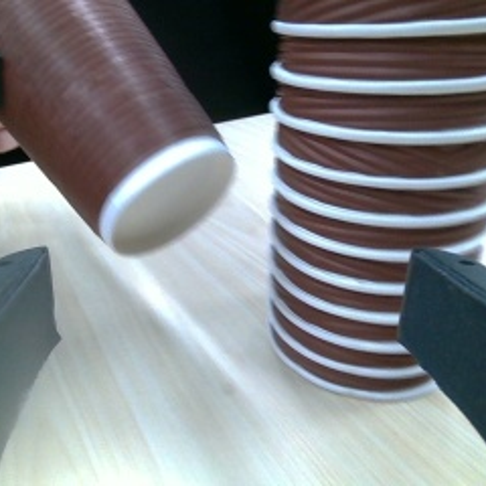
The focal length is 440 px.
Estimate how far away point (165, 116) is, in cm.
16.1
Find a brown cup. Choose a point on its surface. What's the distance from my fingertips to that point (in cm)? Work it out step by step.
Where the fingertips would meet: pixel (222, 267), depth ≈ 11.2 cm
Brown cup: pixel (106, 120), depth ≈ 15.7 cm
Ahead = object depth - fingertip depth = 15.7 - 11.2 = 4.5 cm
Right of the fingertips ≈ -3.8 cm
Down from the fingertips ≈ -5.0 cm
Distance = sqrt(ahead^2 + right^2 + down^2) = sqrt(4.5^2 + (-3.8)^2 + (-5.0)^2) = 7.7 cm
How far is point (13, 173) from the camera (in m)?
0.488
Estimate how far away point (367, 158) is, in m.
0.141
